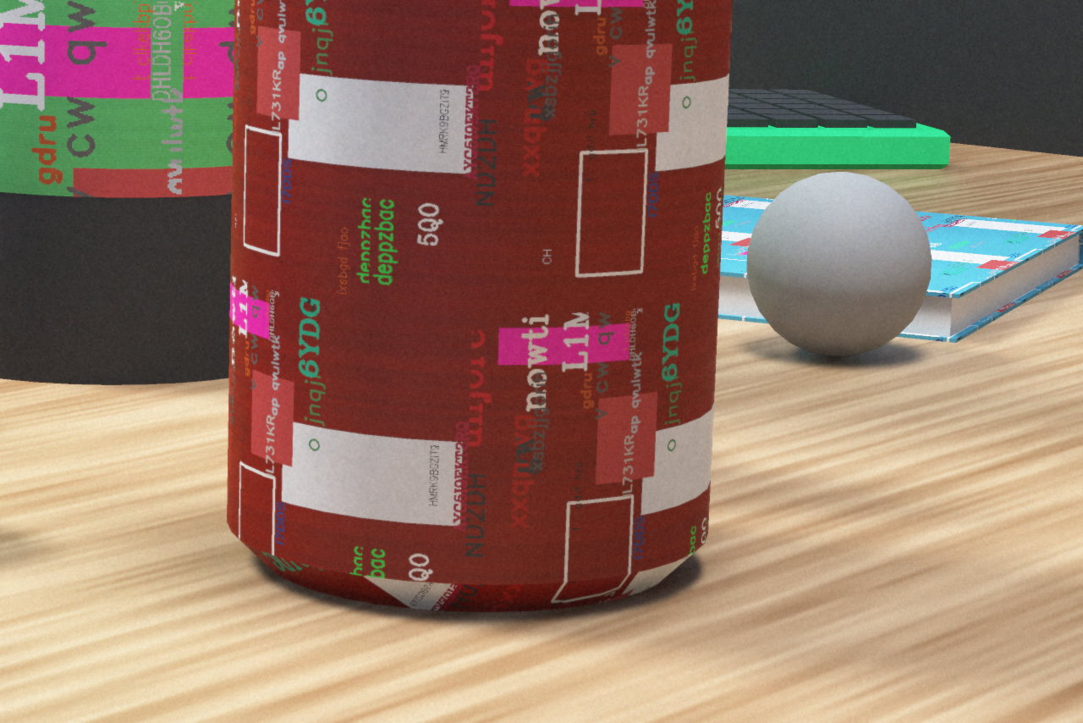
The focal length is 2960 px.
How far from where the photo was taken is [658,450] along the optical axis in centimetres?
46.3

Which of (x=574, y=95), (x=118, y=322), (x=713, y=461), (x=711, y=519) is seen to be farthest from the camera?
(x=118, y=322)

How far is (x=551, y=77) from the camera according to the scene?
44.0 cm

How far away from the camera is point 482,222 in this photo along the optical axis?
1.453 ft

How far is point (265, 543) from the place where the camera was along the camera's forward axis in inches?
18.42

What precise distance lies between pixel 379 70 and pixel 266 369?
53 mm

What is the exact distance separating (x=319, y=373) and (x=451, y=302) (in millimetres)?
25

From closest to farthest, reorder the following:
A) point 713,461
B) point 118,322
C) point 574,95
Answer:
point 574,95 < point 713,461 < point 118,322

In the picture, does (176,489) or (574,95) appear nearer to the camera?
(574,95)

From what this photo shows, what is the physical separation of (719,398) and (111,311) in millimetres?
131

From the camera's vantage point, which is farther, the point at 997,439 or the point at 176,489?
the point at 997,439

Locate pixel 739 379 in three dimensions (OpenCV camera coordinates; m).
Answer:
(0.044, 0.004, 0.658)

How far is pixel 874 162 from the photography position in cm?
106.1

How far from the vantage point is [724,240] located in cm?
78.9

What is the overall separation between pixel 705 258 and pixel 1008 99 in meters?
0.70

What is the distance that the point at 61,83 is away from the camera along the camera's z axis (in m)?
0.61

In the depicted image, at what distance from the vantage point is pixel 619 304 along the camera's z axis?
0.45 metres

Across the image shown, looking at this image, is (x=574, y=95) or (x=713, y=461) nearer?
(x=574, y=95)

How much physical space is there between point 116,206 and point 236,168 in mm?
155

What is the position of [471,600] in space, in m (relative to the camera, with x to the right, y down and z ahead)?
(-0.011, 0.037, 0.457)

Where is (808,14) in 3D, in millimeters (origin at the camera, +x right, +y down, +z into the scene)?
(108, -140, 1193)

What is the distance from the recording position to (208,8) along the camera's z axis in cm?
62.0

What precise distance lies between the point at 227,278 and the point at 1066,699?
26.2 cm
